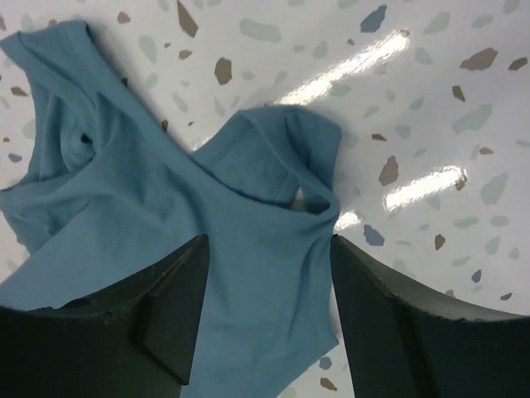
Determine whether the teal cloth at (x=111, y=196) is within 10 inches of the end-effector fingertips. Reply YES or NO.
YES
